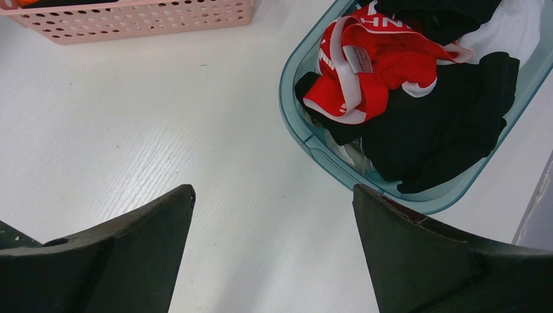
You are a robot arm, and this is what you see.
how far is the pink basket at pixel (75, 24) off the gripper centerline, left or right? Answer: 23.8 cm left.
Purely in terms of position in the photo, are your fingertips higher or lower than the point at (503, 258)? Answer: The fingertips are higher in the photo.
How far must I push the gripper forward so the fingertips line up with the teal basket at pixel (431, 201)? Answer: Around 7.6 cm to go.
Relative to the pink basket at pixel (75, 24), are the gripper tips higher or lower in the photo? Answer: In the photo, the gripper tips appear lower than the pink basket at pixel (75, 24).
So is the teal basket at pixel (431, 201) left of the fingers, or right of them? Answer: Right, I think.
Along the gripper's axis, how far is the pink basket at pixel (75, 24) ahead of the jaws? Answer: Estimated 25.4 cm.
